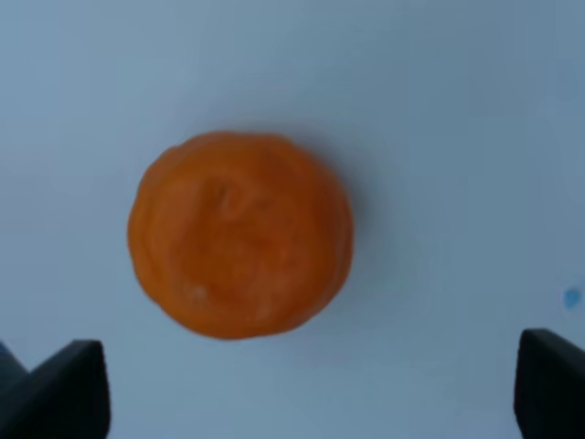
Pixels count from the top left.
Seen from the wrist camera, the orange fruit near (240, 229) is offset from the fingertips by 2.0 centimeters to the left.
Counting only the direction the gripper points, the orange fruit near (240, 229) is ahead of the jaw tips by 5.3 centimeters.
